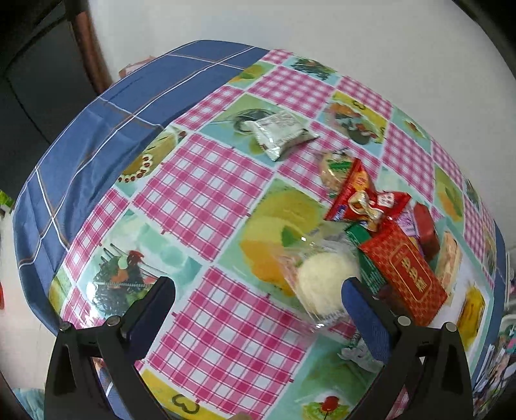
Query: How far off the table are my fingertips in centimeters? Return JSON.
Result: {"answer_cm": 5}
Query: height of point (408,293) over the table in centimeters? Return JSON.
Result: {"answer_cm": 5}
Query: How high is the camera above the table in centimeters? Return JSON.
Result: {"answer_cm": 19}
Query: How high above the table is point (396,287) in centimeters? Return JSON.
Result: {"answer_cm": 4}
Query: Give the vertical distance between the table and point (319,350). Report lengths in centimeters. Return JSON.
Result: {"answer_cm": 0}
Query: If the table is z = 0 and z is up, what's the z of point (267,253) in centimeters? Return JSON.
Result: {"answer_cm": 0}
